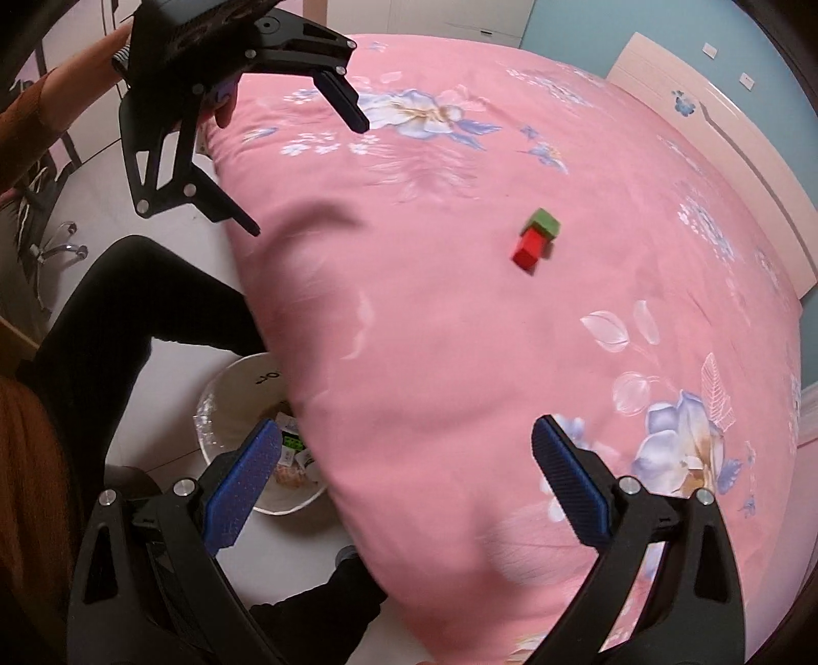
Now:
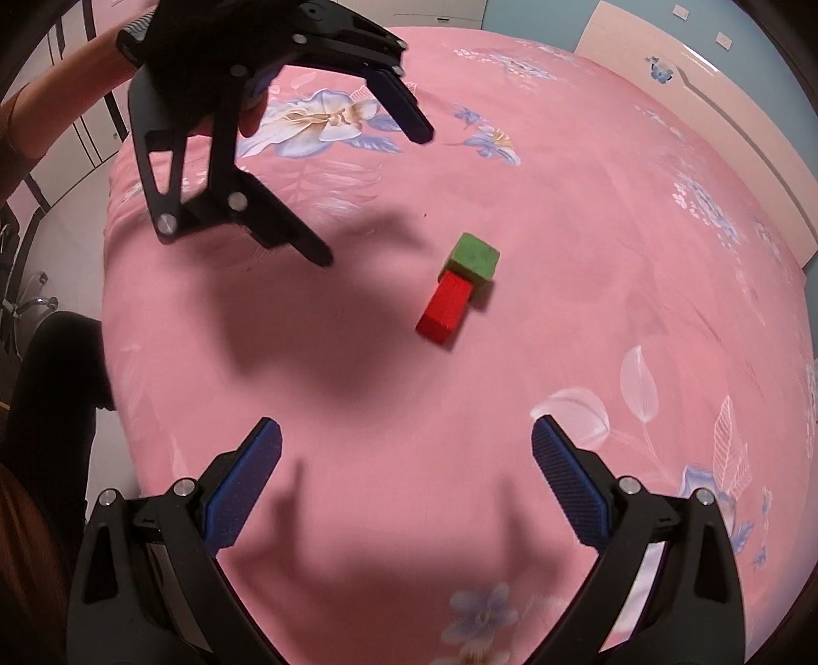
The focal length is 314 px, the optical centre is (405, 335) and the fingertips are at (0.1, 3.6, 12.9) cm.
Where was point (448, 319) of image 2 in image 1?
[533, 254]
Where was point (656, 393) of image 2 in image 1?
[657, 331]
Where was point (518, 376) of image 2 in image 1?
[573, 298]
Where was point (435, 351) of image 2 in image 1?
[523, 273]
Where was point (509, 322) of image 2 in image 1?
[566, 268]
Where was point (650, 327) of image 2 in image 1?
[653, 292]
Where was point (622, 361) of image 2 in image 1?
[634, 305]
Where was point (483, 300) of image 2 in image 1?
[547, 254]
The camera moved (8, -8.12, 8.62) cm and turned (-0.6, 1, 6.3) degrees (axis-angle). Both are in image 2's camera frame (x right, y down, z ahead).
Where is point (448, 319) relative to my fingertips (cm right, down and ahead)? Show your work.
Match in image 1: (533, 254)
Lens distortion: too large to triangulate
Depth by eye ≈ 18.1 cm
Right of the camera = (x - centre x) · depth / focal length = (448 - 405) · 18.1 / 314 = 2.5 cm
Down from the camera = (y - centre y) · depth / focal length = (319 - 335) · 18.1 / 314 = -0.9 cm
Offset = (right, down, depth) - fingertips = (2.5, -0.9, 18.1) - (0.1, 3.6, 12.9) = (2.4, -4.5, 5.2) cm
Would closing now pinch that exact spot? no
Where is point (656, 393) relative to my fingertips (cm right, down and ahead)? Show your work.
Match in image 1: (657, 331)
Lens distortion: too large to triangulate
Depth by eye ≈ 18.4 cm
Right of the camera ≈ 19.6 cm
Down from the camera ≈ 4.6 cm
Offset = (right, down, depth) - fingertips = (19.6, 4.6, 18.4) - (0.1, 3.6, 12.9) = (19.5, 1.0, 5.5) cm
Would closing now pinch that exact spot? no
